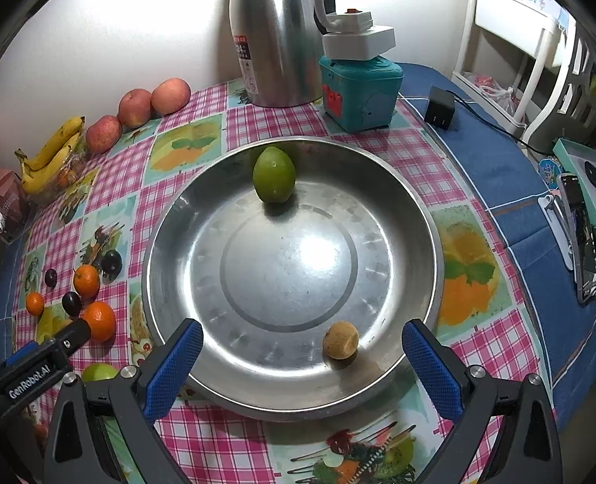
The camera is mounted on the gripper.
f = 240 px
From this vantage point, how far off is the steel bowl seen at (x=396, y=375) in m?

About 0.120 m.

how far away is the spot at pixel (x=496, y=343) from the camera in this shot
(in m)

About 0.139 m.

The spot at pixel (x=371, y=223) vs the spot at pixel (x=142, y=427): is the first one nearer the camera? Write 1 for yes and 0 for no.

0

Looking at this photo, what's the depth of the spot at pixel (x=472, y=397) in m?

About 0.048 m.

